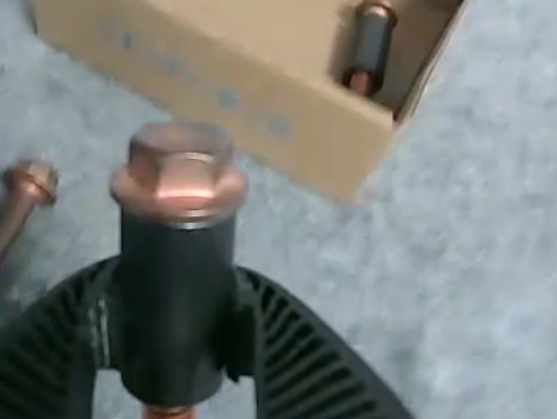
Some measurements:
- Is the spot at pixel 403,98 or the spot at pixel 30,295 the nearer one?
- Closer: the spot at pixel 30,295
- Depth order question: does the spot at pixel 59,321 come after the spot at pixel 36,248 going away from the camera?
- Nope.
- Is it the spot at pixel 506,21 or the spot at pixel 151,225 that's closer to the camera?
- The spot at pixel 151,225, I think.
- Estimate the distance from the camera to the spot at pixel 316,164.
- 10.5 inches, roughly.
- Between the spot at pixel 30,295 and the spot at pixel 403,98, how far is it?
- Straight line: 6.8 inches.
